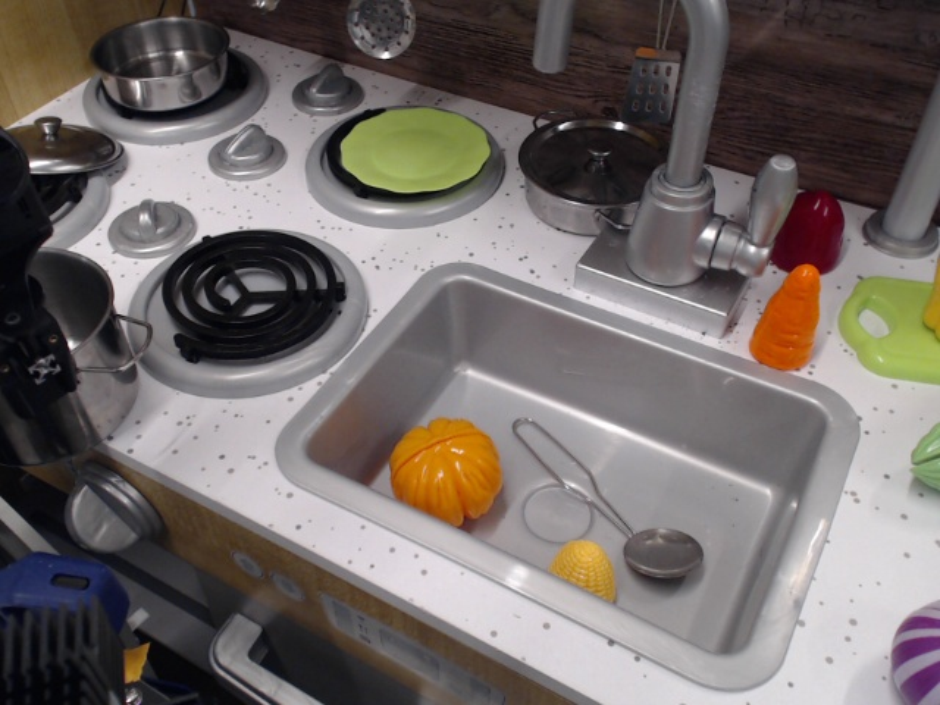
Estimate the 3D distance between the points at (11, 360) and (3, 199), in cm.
5.8
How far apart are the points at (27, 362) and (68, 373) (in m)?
0.034
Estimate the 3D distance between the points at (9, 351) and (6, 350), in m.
0.002
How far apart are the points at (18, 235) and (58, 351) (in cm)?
4.5
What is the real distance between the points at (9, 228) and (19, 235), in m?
0.006
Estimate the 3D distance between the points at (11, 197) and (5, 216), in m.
0.008
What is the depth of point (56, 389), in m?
0.365
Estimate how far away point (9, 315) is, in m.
0.313
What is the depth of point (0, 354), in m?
0.322
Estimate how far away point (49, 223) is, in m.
0.341
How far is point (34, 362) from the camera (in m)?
0.324
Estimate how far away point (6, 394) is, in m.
0.337
